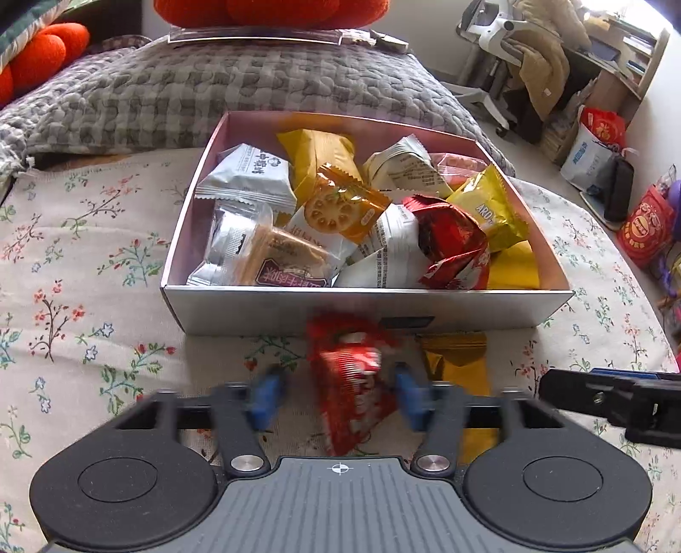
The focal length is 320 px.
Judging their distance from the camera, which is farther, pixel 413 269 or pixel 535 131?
pixel 535 131

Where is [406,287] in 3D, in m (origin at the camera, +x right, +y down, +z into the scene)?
(0.033, -0.004, 0.160)

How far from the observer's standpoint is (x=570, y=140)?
4.136 feet

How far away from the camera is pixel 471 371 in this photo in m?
0.170

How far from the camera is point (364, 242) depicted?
0.170 meters

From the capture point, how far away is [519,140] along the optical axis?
4.868 feet

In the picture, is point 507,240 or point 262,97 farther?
point 262,97

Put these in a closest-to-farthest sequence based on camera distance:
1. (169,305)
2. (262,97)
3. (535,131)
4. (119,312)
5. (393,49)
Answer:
(169,305) → (119,312) → (262,97) → (393,49) → (535,131)

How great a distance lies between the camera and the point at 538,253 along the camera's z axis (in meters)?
0.210

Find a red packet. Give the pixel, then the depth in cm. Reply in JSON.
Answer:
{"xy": [353, 383], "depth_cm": 13.2}

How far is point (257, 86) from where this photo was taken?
10.05 inches

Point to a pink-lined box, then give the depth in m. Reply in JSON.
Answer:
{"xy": [365, 306], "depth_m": 0.155}

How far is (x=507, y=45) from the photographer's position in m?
1.015

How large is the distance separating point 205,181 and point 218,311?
8.6cm

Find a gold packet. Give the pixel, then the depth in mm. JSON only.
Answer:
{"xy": [455, 357], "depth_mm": 176}

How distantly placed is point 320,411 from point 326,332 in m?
0.042

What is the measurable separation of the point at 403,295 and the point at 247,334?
0.283ft

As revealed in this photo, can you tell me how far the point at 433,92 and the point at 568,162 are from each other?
1.560m

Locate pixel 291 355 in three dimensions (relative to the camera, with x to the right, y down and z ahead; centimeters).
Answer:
(-2.8, 3.4, 17.1)

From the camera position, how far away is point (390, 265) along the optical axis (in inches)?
6.39

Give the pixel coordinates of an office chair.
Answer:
(502, 38)
